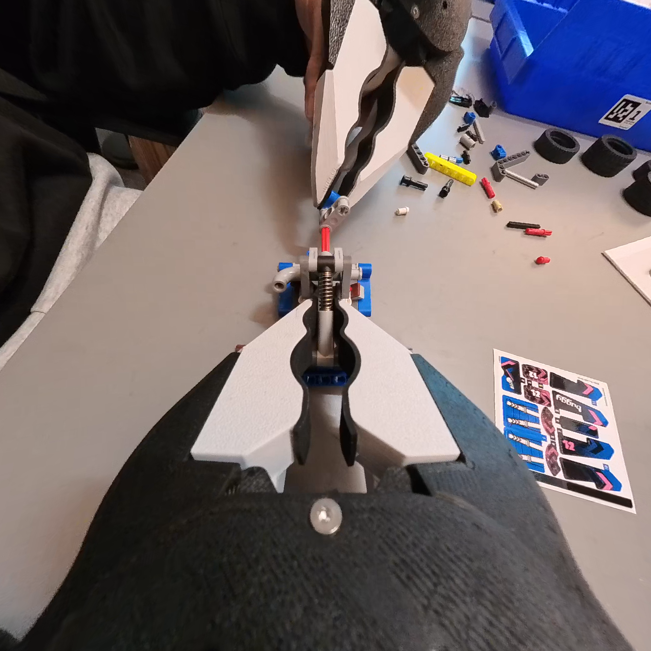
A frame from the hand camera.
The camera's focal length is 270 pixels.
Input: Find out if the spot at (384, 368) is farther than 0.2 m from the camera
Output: no
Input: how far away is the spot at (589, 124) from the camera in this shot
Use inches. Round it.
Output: 13 in
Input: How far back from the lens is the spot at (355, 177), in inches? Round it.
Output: 6 in
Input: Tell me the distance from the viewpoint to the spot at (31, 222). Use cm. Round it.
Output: 20 cm
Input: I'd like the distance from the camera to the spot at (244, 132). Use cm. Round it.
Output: 25 cm
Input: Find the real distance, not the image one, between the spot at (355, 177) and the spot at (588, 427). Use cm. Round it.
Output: 22 cm
